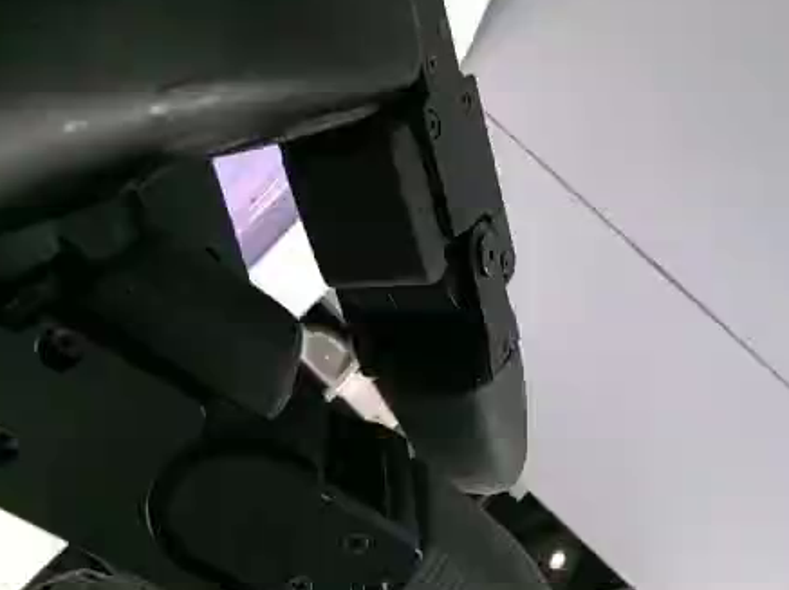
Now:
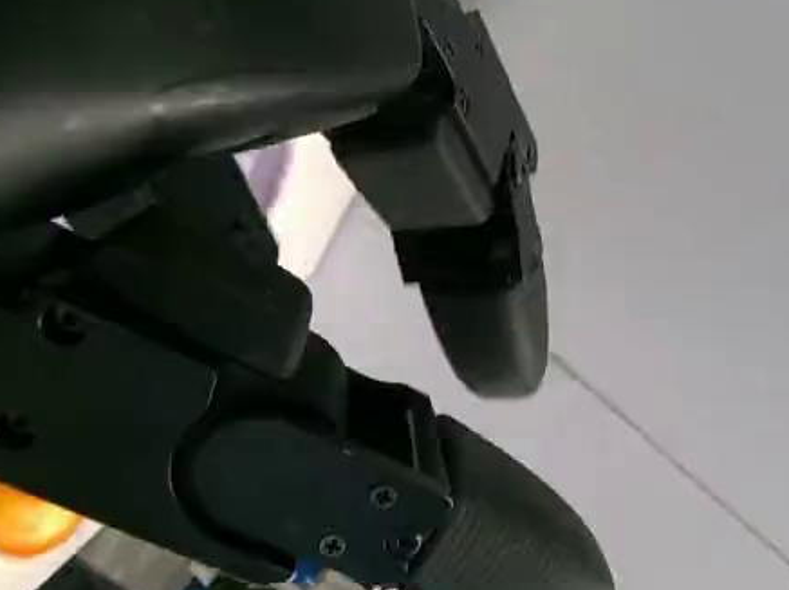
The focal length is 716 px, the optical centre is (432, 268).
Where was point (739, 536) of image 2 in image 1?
out of view
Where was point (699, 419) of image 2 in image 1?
out of view
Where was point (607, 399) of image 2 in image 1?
[708, 309]
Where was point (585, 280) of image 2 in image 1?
[697, 189]
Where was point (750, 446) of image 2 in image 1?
out of view
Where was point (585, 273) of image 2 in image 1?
[697, 182]
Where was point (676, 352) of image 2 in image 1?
[786, 264]
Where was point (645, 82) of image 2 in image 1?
out of view
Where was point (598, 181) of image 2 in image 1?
[720, 86]
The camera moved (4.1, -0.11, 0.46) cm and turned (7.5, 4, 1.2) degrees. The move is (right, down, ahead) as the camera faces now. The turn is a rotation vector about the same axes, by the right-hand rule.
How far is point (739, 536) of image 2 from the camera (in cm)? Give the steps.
Match in image 1: out of view, so can't triangulate
Depth ≈ 52.8 cm
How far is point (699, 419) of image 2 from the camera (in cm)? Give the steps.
Match in image 1: out of view, so can't triangulate
Depth ≈ 50.8 cm
